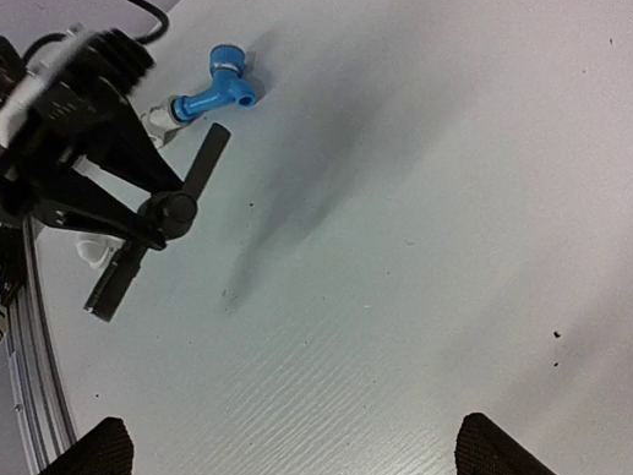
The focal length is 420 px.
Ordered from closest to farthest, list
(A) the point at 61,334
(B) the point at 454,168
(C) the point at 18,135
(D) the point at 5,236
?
(C) the point at 18,135, (B) the point at 454,168, (A) the point at 61,334, (D) the point at 5,236

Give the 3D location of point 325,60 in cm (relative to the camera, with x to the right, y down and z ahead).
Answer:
(1.0, -17.1, 38.5)

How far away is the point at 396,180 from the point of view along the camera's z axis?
30.0 cm

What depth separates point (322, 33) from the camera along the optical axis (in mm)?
404

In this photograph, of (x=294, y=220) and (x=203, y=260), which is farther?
(x=203, y=260)

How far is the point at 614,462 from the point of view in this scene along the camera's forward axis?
0.168 metres

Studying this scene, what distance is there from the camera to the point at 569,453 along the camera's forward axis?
18.3 cm

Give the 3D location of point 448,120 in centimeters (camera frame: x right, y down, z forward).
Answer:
(9.9, -8.6, 29.7)

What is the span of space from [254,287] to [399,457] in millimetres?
167

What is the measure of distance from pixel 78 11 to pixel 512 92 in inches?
26.21

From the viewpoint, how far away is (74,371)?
0.396 metres

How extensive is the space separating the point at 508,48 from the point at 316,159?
0.185 metres

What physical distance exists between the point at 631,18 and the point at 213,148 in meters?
0.341

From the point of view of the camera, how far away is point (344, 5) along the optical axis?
1.333ft

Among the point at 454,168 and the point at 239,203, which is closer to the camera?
the point at 454,168

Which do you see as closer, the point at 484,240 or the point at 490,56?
the point at 484,240

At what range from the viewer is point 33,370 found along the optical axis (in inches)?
16.54

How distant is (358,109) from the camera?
0.341 meters

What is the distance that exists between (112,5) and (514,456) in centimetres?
77.7

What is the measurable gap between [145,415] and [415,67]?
37.9 centimetres

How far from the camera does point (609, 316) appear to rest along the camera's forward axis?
0.654 feet

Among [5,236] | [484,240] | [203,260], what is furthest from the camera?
[5,236]

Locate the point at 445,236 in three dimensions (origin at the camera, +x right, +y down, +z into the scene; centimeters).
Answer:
(8.4, 0.0, 26.7)
